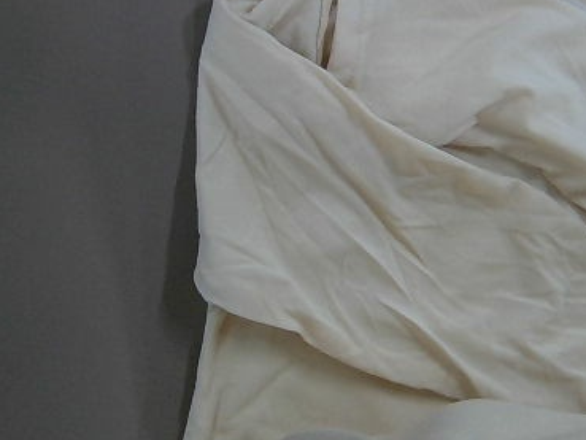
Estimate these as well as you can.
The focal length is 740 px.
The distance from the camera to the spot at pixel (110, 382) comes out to 34.9 cm.
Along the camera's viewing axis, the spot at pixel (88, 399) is 34.7 cm out.
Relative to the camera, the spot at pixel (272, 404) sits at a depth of 36.7 cm.
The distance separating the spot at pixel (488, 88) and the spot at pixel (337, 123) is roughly 8.9 cm.
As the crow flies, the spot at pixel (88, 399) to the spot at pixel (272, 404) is 8.5 cm.
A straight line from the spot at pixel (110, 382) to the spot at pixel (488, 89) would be 23.8 cm long.
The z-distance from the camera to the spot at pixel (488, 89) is 38.6 cm.
